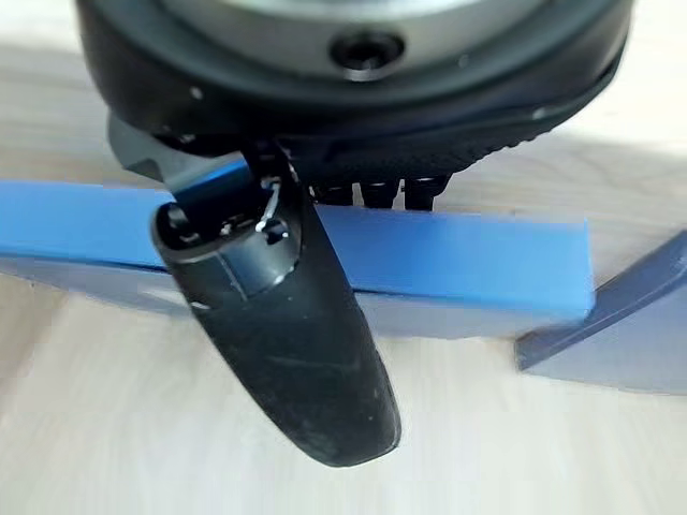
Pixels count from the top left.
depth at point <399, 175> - 0.08 m.
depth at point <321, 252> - 0.06 m.
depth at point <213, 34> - 0.04 m.
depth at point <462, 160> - 0.07 m.
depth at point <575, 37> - 0.04 m.
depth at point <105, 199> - 0.11 m.
